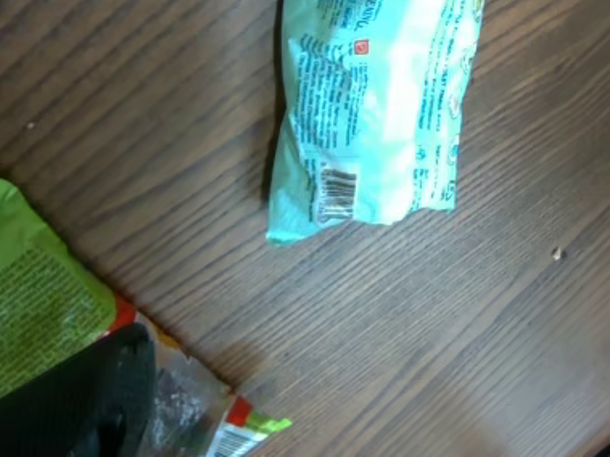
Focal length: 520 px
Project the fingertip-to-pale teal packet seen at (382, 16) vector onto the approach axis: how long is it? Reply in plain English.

97 millimeters.

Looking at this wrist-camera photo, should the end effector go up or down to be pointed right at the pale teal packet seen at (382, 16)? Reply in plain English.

It has to go up to point at the pale teal packet seen at (382, 16).

